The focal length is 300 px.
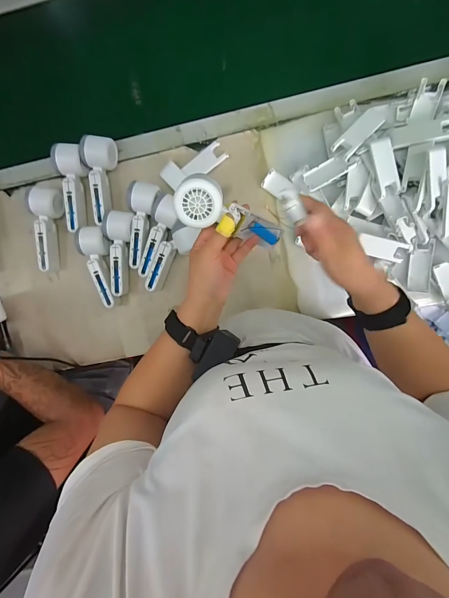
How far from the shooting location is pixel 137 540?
196mm

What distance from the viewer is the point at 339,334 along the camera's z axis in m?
0.507

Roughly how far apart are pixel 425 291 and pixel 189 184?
0.495 metres

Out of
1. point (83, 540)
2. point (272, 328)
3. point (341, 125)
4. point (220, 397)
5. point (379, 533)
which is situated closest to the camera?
point (379, 533)

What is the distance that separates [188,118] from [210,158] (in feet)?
0.320

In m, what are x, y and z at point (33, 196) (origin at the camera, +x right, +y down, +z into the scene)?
(-0.368, -0.197, 0.583)

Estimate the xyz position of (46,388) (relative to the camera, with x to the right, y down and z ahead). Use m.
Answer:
(-0.326, 0.163, 0.554)

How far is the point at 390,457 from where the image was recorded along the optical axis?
0.211 meters

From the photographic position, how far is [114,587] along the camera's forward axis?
0.175 meters

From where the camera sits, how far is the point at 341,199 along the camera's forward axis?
57.9 cm

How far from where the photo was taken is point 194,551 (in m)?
0.183

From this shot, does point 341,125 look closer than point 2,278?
Yes

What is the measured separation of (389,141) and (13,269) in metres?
0.782

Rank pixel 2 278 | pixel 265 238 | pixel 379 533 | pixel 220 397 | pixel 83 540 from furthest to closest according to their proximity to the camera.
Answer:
pixel 2 278 → pixel 265 238 → pixel 220 397 → pixel 83 540 → pixel 379 533

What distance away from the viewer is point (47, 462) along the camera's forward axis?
0.490m

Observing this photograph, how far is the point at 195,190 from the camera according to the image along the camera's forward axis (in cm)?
35.0

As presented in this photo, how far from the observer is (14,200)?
63.1 centimetres

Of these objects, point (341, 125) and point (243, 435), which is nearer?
point (243, 435)

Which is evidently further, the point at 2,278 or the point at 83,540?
the point at 2,278

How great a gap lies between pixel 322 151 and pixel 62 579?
67.4cm

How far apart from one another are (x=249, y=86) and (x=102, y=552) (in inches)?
28.00

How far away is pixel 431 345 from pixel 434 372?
0.031 m

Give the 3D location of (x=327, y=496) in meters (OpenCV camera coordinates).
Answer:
(0.064, 0.123, 0.189)
